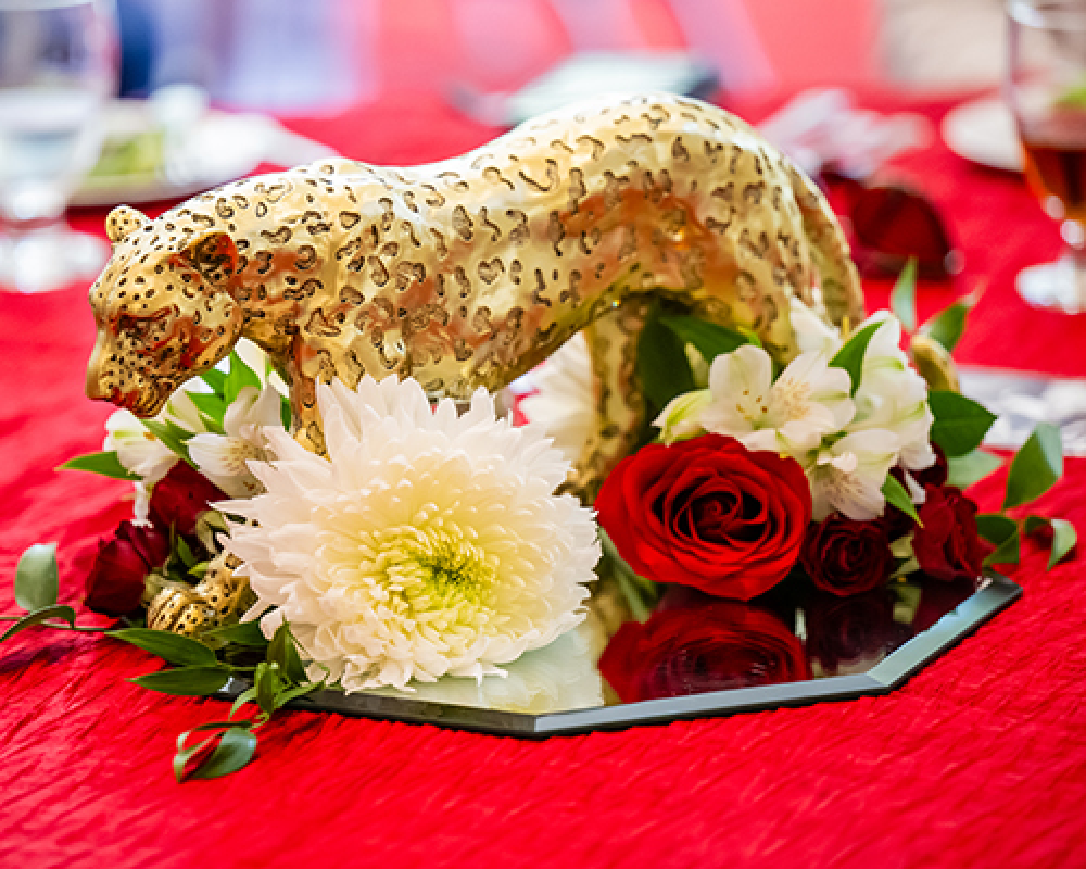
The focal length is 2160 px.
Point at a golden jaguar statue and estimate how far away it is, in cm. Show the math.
Pixel: (478, 263)
Opposite edges: (94, 309), (837, 224)
Size in pixels = sqrt((837 - 94)^2 + (309 - 224)^2) = 748 px
Actual size: about 27.4 cm
Distance = focal length * actual size / size in pixels = 2160 * 27.4 / 748 = 79.1 cm
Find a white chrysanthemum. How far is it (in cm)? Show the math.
Pixel: (413, 539)
Opposite edges: (231, 526), (596, 557)
Size in pixels = sqrt((596 - 231)^2 + (557 - 526)^2) = 366 px
Actual size: about 12.5 cm
Distance = focal length * actual size / size in pixels = 2160 * 12.5 / 366 = 73.8 cm
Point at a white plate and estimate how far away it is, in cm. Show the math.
Pixel: (196, 155)
Opposite edges: (83, 181), (331, 148)
Size in pixels = sqrt((331 - 83)^2 + (181 - 148)^2) = 250 px
Actual size: about 15.2 cm
Distance = focal length * actual size / size in pixels = 2160 * 15.2 / 250 = 131.3 cm
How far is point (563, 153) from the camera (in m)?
0.809
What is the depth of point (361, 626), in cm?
72.4
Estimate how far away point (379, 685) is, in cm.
73.3
